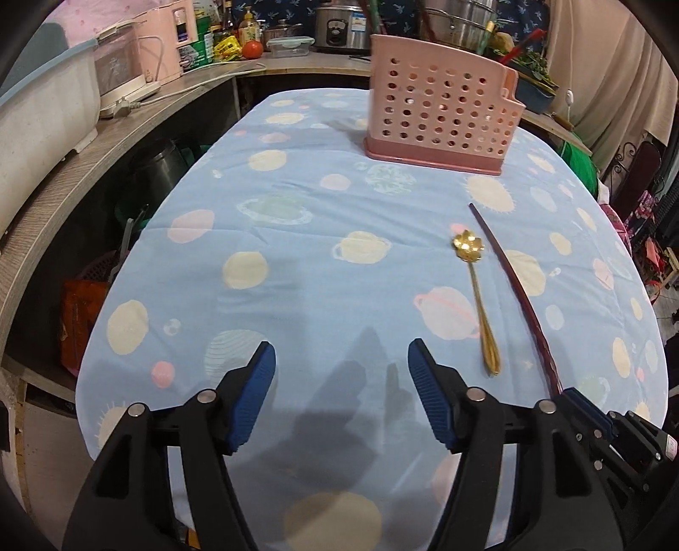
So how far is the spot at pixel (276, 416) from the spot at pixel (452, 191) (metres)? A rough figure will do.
0.26 m
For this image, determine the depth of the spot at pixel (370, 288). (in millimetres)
178 mm
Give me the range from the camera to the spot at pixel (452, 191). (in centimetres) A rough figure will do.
25 cm
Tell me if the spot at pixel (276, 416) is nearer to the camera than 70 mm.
no
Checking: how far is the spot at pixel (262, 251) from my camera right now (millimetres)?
193 mm
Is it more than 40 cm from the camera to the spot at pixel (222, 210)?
no
